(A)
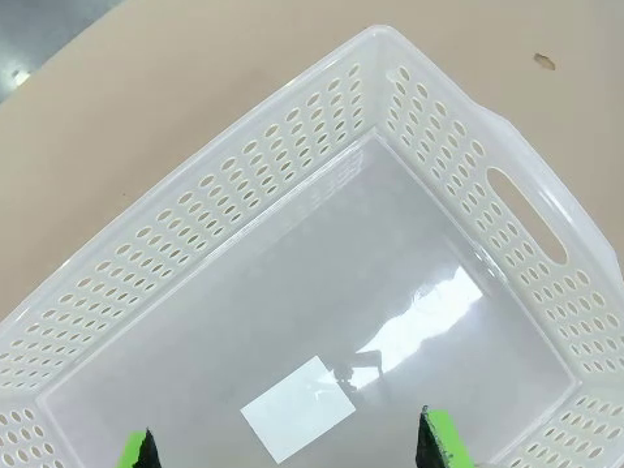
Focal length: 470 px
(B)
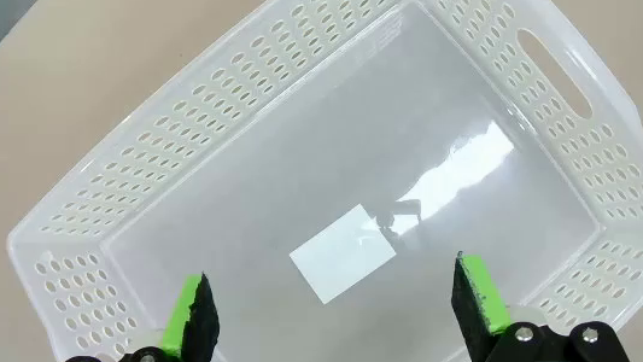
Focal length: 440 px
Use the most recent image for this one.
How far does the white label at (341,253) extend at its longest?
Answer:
5.2cm
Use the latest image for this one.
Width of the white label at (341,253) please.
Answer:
3.7cm
